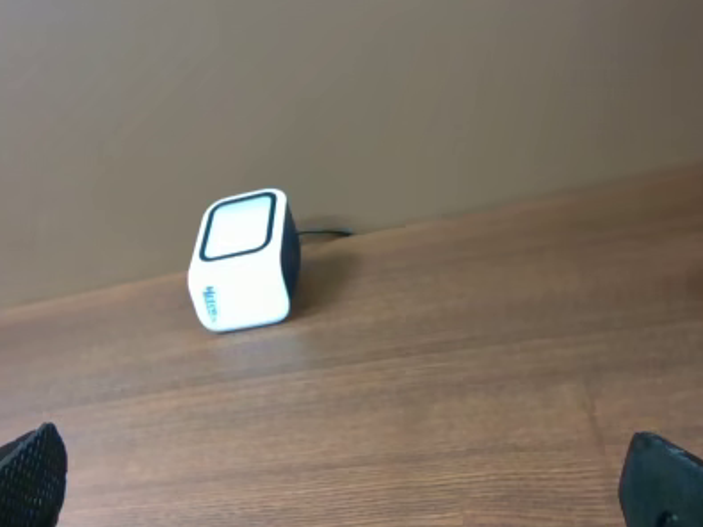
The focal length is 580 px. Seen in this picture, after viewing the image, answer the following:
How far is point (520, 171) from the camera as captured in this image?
23.87 inches

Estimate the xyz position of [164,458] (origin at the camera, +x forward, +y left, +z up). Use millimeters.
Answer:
(401, 130, -135)

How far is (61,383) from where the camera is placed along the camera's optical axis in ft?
1.74

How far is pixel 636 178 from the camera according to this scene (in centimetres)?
59.3

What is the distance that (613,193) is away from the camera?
1.897 ft

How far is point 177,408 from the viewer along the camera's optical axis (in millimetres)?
449

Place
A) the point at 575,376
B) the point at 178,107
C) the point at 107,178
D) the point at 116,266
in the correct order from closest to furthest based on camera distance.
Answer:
1. the point at 575,376
2. the point at 178,107
3. the point at 107,178
4. the point at 116,266

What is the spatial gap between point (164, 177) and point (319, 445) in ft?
1.27

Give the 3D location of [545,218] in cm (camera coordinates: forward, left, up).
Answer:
(57.1, -19.1, 4.5)

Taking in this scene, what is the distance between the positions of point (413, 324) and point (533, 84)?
276 mm

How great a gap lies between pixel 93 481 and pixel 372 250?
0.33 meters

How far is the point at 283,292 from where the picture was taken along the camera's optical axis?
0.51 meters

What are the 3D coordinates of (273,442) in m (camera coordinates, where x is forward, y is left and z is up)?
(0.388, 0.052, -0.119)

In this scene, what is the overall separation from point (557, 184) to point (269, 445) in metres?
0.41

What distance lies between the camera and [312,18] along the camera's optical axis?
1.799 ft

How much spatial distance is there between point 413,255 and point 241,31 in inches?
10.97

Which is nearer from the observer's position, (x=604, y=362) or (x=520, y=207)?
(x=604, y=362)

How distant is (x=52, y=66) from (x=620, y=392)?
60.0 centimetres

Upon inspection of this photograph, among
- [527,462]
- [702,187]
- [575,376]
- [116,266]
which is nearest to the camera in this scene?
[527,462]

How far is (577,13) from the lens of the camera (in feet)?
1.74

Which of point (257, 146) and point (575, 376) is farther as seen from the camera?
point (257, 146)

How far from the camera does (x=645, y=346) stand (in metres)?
0.38
